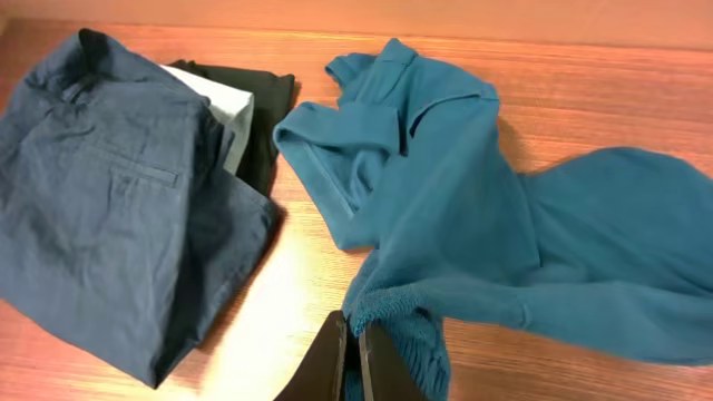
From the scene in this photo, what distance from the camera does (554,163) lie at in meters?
0.396

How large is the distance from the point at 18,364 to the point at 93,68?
0.331 metres

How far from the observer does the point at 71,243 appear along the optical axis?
340mm

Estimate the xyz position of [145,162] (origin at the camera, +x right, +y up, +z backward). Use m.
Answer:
(-0.215, 0.040, -0.365)

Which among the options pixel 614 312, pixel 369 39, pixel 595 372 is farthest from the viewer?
pixel 369 39

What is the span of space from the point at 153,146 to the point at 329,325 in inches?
14.20

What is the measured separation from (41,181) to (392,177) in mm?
359

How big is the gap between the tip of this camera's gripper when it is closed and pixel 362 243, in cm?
26.3

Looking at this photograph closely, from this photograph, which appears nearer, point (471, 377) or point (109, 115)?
point (471, 377)

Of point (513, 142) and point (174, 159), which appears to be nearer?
point (174, 159)

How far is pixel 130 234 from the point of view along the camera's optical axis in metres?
0.334

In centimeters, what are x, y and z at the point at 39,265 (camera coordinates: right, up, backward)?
(-29.1, -5.9, -32.8)

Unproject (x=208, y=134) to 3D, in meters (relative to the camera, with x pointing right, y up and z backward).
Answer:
(-0.148, 0.067, -0.361)

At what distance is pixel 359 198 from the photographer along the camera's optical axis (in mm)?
378

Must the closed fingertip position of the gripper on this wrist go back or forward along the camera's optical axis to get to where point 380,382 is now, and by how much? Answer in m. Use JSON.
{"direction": "back", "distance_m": 0.036}

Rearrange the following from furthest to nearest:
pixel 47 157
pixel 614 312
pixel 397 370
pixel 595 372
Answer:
pixel 47 157 → pixel 595 372 → pixel 614 312 → pixel 397 370

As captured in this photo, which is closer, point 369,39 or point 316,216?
point 316,216

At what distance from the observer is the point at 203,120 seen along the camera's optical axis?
0.355 meters

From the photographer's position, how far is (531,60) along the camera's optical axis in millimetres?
443

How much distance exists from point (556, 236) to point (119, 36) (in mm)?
638

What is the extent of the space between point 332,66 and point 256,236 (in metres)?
0.230

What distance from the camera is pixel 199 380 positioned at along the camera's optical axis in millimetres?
353

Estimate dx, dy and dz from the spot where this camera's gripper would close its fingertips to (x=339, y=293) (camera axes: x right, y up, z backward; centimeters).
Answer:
(-1.7, -6.1, -27.5)

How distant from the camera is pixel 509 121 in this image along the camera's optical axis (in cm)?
41.7

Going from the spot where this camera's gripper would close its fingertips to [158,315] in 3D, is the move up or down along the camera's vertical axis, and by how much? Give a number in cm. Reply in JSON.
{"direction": "down", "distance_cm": 6.6}

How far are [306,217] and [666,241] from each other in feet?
1.147

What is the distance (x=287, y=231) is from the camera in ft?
1.304
